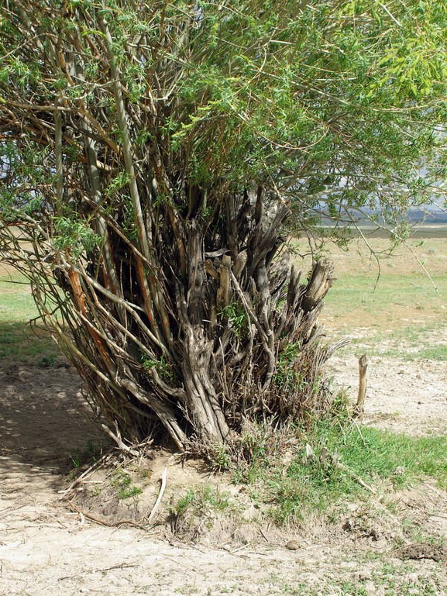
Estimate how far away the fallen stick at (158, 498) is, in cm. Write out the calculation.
Endpoints: (167, 468), (150, 523)
True size: about 39.0 cm
Size in the image = sqrt((167 - 150)^2 + (523 - 468)^2) = 58 px
Focal length: about 680 px
Depth = focal length * true size / size in the image = 680 * 39.0 / 58 = 457.2 cm
